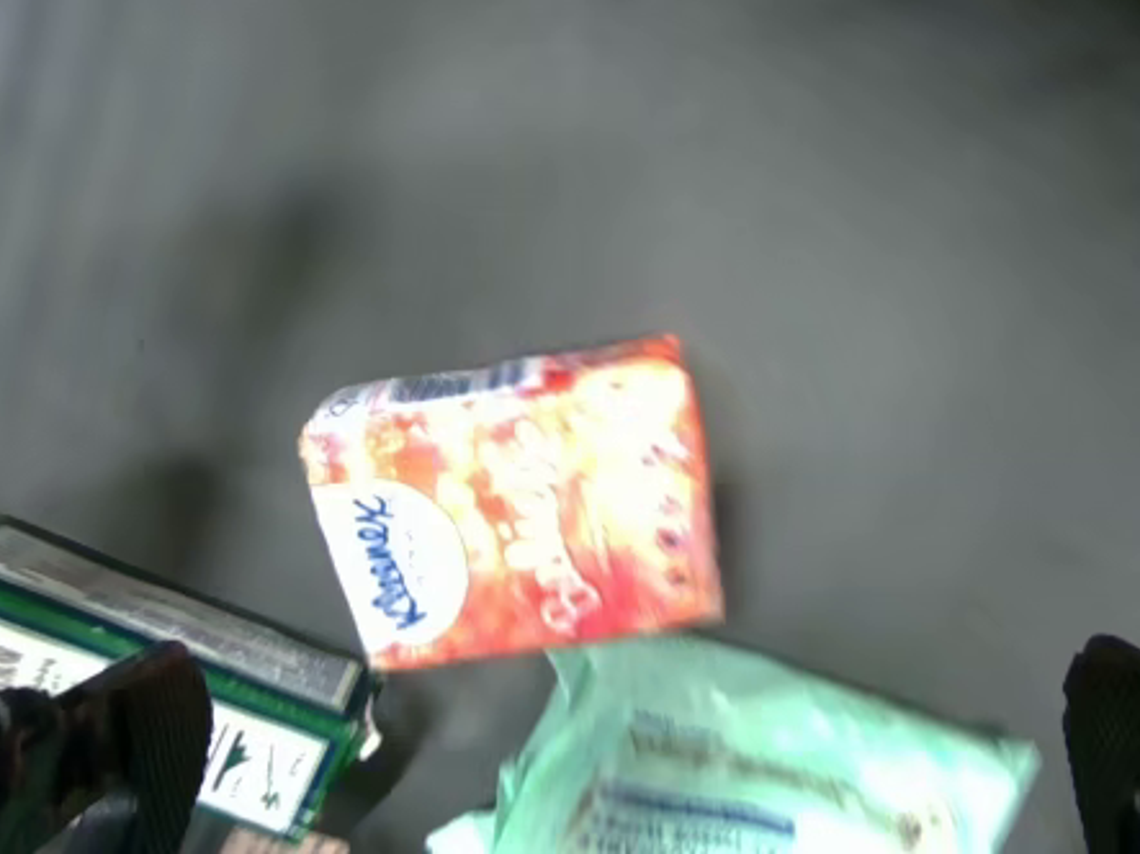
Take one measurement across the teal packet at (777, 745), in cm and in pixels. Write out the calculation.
Physical span ≈ 12.3 cm
Endpoints: (526, 745), (1033, 745)
Span in pixels = 1033 - 526 = 507 px
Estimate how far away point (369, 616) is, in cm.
16.0
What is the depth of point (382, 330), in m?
0.171
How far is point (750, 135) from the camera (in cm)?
16.1
